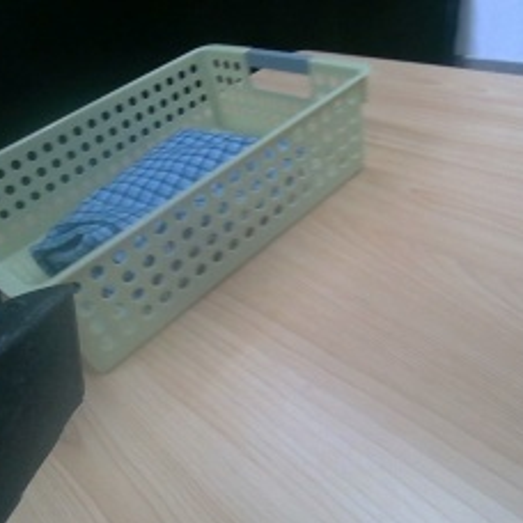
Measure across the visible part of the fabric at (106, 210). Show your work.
Actual size ≈ 18.7 cm
Edges: (34, 259), (223, 133)
Apparent size = sqrt((223 - 34)^2 + (259 - 133)^2) = 227 px
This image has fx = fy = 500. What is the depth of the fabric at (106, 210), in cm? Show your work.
Depth = focal length * actual size / apparent size = 500 * 18.7 / 227 = 41.2 cm
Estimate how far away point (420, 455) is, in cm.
23.1
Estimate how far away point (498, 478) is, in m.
0.216
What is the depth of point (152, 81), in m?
0.463
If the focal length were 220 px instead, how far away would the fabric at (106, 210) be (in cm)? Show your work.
Depth = focal length * actual size / apparent size = 220 * 18.7 / 227 = 18.1 cm
